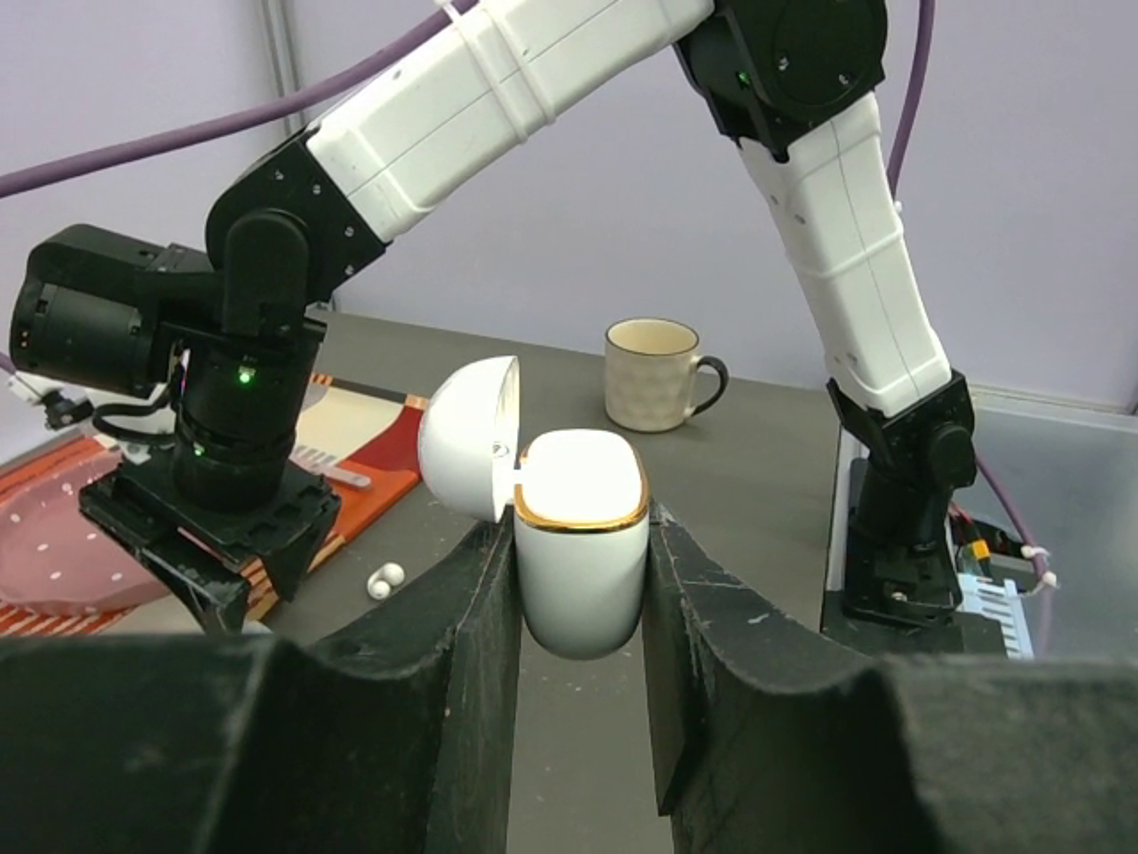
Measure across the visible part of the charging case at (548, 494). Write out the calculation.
True size ≈ 5.4 cm
Endpoints: (460, 370), (637, 618)
Size in pixels = √((637 - 460)² + (618 - 370)²) = 305 px
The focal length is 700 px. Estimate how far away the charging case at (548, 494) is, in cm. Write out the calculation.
Distance = focal length · true size / size in pixels = 700 · 5.4 / 305 = 12.4 cm
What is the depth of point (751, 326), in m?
0.816
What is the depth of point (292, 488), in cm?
40.3
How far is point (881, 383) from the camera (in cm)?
42.5
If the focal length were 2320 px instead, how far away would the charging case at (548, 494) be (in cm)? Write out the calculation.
Distance = focal length · true size / size in pixels = 2320 · 5.4 / 305 = 41.1 cm
